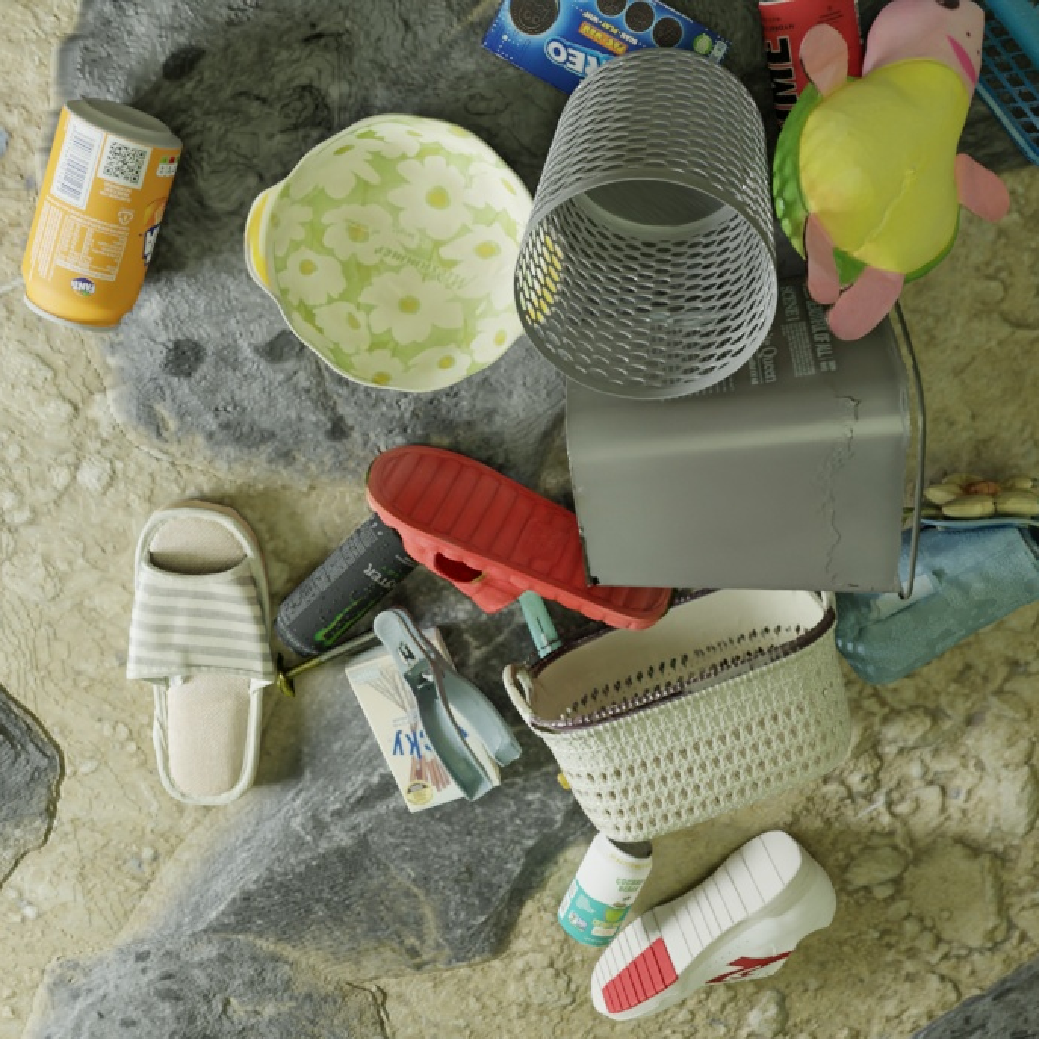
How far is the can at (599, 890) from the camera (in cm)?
120.8
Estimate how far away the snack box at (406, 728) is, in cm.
114.9
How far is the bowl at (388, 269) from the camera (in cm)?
97.1
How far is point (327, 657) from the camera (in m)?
1.105
